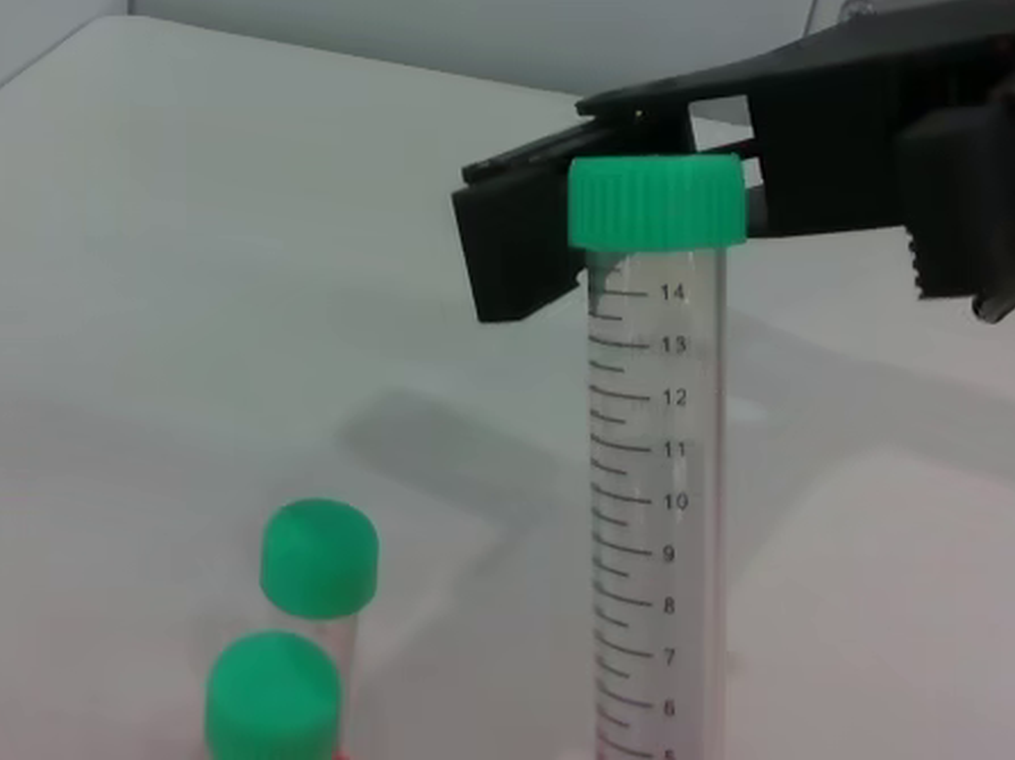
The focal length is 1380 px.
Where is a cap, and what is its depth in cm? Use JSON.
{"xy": [273, 693], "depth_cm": 20.6}
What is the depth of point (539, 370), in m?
0.504
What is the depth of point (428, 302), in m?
0.537
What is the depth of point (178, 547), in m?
0.401
